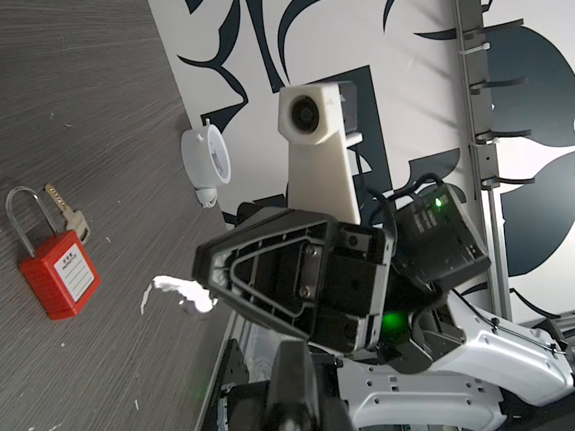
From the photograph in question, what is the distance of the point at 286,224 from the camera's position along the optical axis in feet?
0.700

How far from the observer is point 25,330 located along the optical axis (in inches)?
10.19

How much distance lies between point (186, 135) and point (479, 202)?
0.497 metres

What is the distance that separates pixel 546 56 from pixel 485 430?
1.669 ft

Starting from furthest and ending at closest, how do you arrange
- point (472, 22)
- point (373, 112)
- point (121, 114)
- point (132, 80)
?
point (373, 112) → point (472, 22) → point (132, 80) → point (121, 114)

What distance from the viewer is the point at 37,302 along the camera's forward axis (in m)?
0.272

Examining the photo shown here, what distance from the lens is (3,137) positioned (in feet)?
0.885

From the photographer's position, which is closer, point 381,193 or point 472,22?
point 472,22

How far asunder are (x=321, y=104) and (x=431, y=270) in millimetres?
134

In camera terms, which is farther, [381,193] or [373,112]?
[381,193]

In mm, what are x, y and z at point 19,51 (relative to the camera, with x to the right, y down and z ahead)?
(-205, -118, 298)

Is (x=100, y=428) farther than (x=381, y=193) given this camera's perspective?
No

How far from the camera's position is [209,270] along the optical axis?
178 millimetres

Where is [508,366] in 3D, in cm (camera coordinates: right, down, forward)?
(21.0, 13.3, 38.3)

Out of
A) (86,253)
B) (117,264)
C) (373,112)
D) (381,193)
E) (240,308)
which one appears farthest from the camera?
(381,193)

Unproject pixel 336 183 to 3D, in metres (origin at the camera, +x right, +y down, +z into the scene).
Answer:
(0.030, -0.019, 0.241)

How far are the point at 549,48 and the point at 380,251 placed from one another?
571 millimetres

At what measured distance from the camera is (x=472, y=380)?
44.1cm

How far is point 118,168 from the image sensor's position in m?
0.398

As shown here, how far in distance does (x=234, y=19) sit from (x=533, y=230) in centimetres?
61.8

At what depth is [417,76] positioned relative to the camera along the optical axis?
62.9 cm

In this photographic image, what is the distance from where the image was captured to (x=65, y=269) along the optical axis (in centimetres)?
27.4

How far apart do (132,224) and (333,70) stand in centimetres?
40.0
